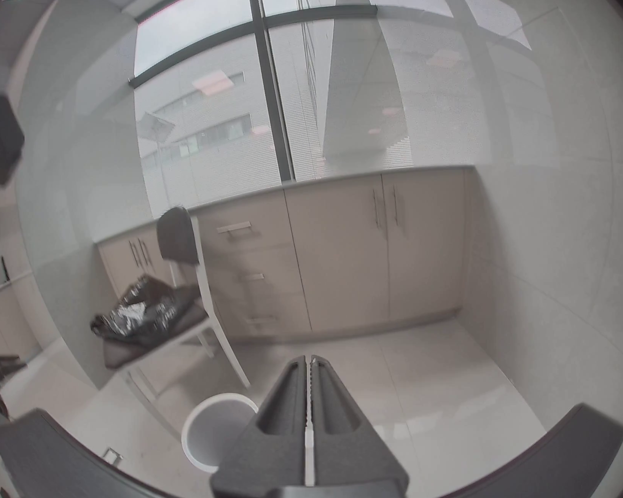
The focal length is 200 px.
* **viewer distance to the spot at 438,262:** 78.1 cm
* **the spot at 421,271 range from camera:** 79.7 cm
* **spatial distance the spot at 242,212 to the spot at 421,271:** 79.1 cm
* **depth at the spot at 242,212:** 75.3 cm
